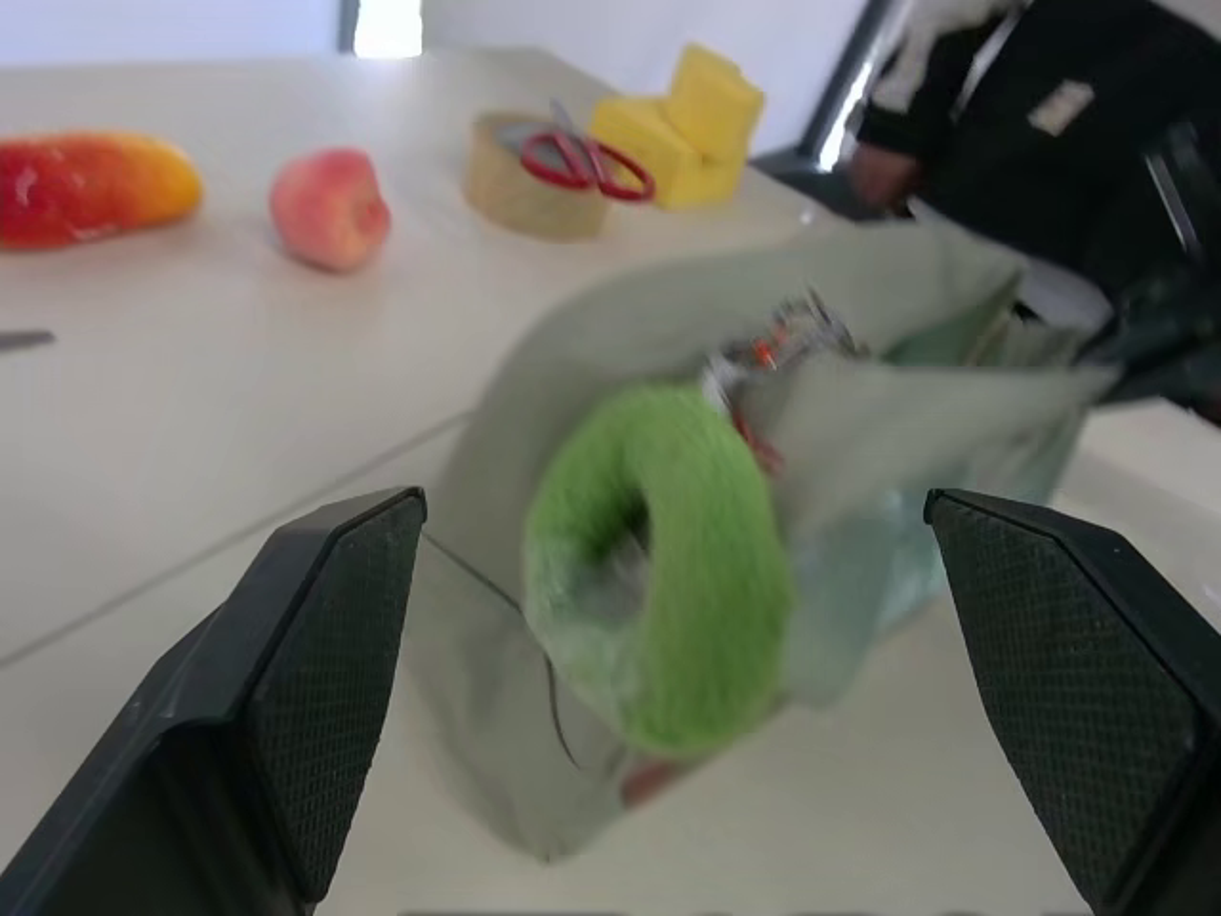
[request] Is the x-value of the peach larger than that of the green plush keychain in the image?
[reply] No
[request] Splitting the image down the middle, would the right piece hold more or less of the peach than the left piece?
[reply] Less
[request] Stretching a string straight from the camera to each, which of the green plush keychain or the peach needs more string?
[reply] The peach
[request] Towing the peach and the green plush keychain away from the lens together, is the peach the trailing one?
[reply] No
